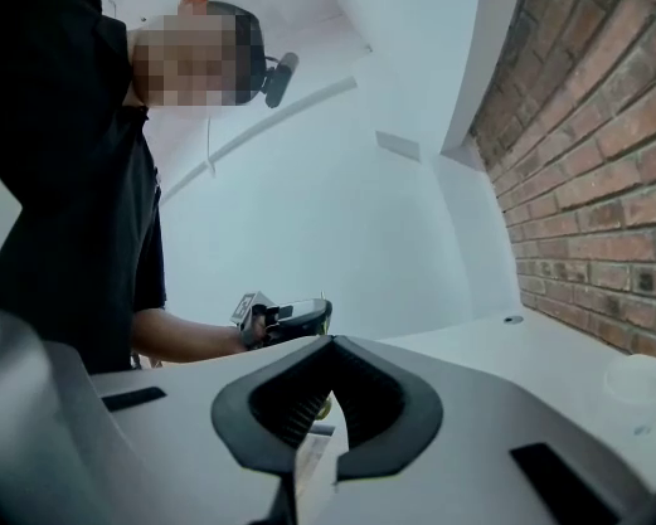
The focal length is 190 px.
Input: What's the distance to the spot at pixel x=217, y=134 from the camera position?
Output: From the lens, the spot at pixel x=217, y=134 is about 129 centimetres away.
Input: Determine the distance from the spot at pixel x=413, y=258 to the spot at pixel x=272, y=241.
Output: A string stretched from the spot at pixel x=413, y=258 to the spot at pixel x=272, y=241 would measure 77 centimetres.
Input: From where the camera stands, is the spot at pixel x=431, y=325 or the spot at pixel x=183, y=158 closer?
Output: Between the spot at pixel x=431, y=325 and the spot at pixel x=183, y=158, the one more in the foreground is the spot at pixel x=431, y=325.
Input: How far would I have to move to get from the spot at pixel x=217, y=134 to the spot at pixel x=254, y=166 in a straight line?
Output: The spot at pixel x=217, y=134 and the spot at pixel x=254, y=166 are 64 centimetres apart.
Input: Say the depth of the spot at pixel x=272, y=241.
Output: Judging by eye, the spot at pixel x=272, y=241 is 110 centimetres from the camera.
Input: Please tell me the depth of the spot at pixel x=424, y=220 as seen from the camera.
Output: Seen from the camera, the spot at pixel x=424, y=220 lies at a depth of 78 centimetres.
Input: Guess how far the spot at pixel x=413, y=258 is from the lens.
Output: In this image, the depth of the spot at pixel x=413, y=258 is roughly 80 centimetres.
